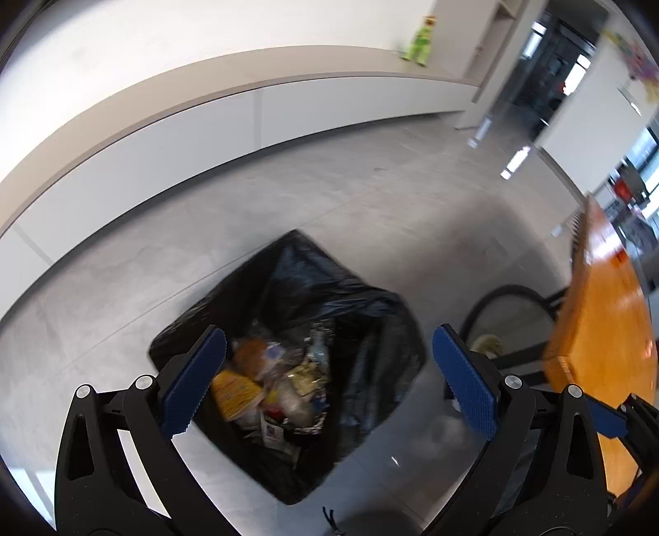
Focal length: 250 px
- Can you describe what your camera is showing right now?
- I'm looking down at an open black plastic bag with wrappers and other rubbish inside, standing on a shiny grey tiled floor. A long white bench with a beige top curves along the wall behind it, and a wooden tabletop is on the right. My two gripper fingers with blue pads are in the foreground.
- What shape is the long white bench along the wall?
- It looks long and curved, though the wide-angle lens may be adding to the bend.
- Give the 3D distance separating the bin seen at [363, 371] and the grey floor seen at [371, 198].
- 61.3 centimeters
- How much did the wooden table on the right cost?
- I can't tell from a photo.
